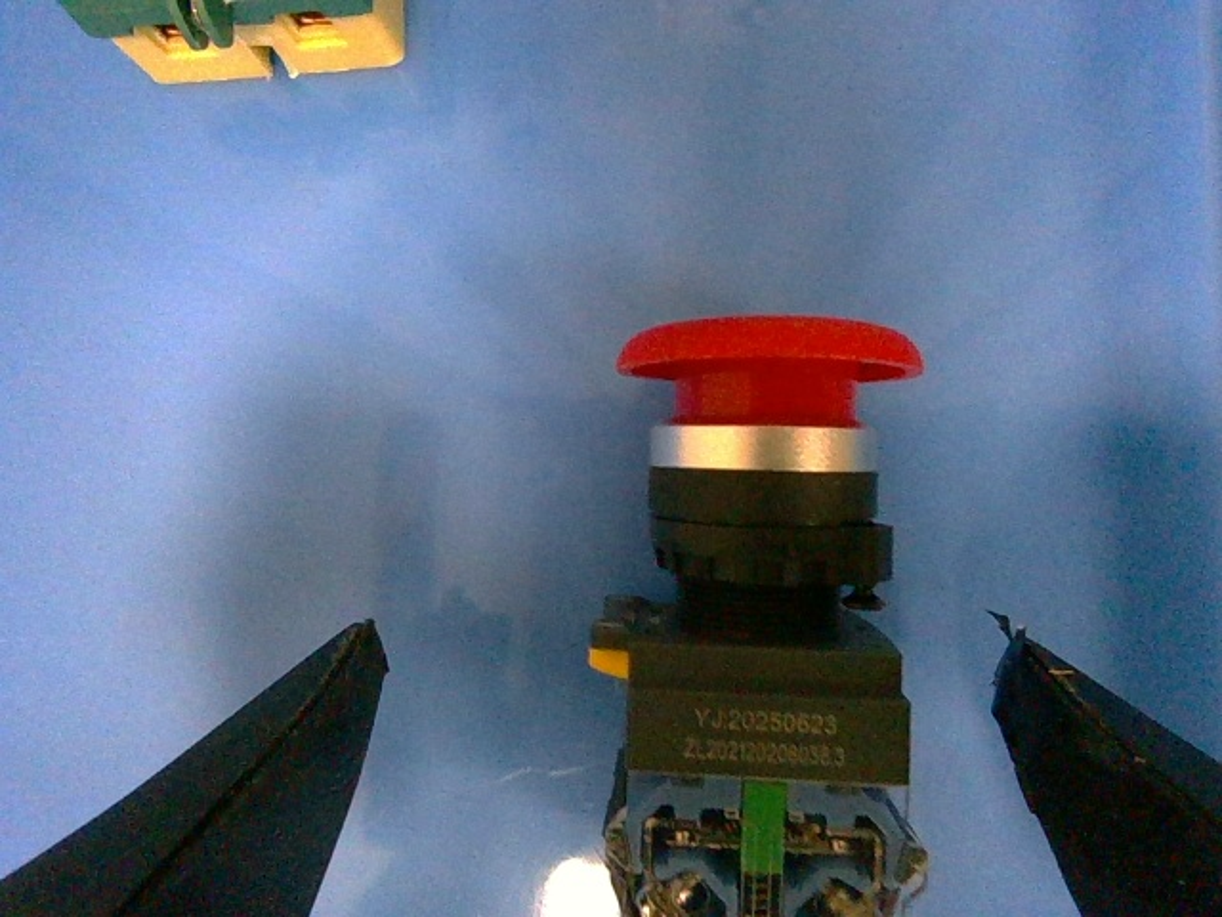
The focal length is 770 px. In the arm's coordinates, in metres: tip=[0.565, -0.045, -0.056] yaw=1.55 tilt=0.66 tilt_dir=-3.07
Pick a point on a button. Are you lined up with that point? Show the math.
Button: pixel (764, 575)
Spot straight below the gripper: (677, 630)
Error right in the picture ≈ 0.009 m
Error up in the picture ≈ 0.007 m
Picture right, in the arm's axes = (cos(yaw), sin(yaw)) = (cos(1.55), sin(1.55)) = (0.021, 1.000)
Picture up, in the arm's axes = (-sin(yaw), cos(yaw)) = (-1.000, 0.021)
Move = error right * picture right + error up * picture up = 0.009 * (0.021, 1.000) + 0.007 * (-1.000, 0.021) = (-0.007, 0.009) m
New position = tip + move = (0.565, -0.045) + (-0.007, 0.009) = (0.558, -0.036) m
Distance to move = sqrt((-0.007)^2 + 0.009^2) = 0.011 m
Lined up (within 0.02 m)? 0.011 < 0.02, so yes
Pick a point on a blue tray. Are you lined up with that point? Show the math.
Blue tray: pixel (289, 383)
Spot straight below the gripper: (677, 630)
Error right in the picture ≈ -0.065 m
Error up in the picture ≈ 0.038 m
Picture right, in the arm's axes = (cos(yaw), sin(yaw)) = (cos(1.55), sin(1.55)) = (0.021, 1.000)
Picture up, in the arm's axes = (-sin(yaw), cos(yaw)) = (-1.000, 0.021)
Move = error right * picture right + error up * picture up = -0.065 * (0.021, 1.000) + 0.038 * (-1.000, 0.021) = (-0.039, -0.064) m
New position = tip + move = (0.565, -0.045) + (-0.039, -0.064) = (0.526, -0.109) m
Distance to move = sqrt((-0.039)^2 + (-0.064)^2) = 0.075 m
Lined up (within 0.02 m)? 0.075 >= 0.02, so no
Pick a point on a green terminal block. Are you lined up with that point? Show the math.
Green terminal block: pixel (239, 29)
Spot straight below the gripper: (677, 630)
Error right in the picture ≈ -0.067 m
Error up in the picture ≈ 0.088 m
Picture right, in the arm's axes = (cos(yaw), sin(yaw)) = (cos(1.55), sin(1.55)) = (0.021, 1.000)
Picture up, in the arm's axes = (-sin(yaw), cos(yaw)) = (-1.000, 0.021)
Move = error right * picture right + error up * picture up = -0.067 * (0.021, 1.000) + 0.088 * (-1.000, 0.021) = (-0.089, -0.065) m
New position = tip + move = (0.565, -0.045) + (-0.089, -0.065) = (0.476, -0.110) m
Distance to move = sqrt((-0.089)^2 + (-0.065)^2) = 0.110 m
Lined up (within 0.02 m)? 0.110 >= 0.02, so no
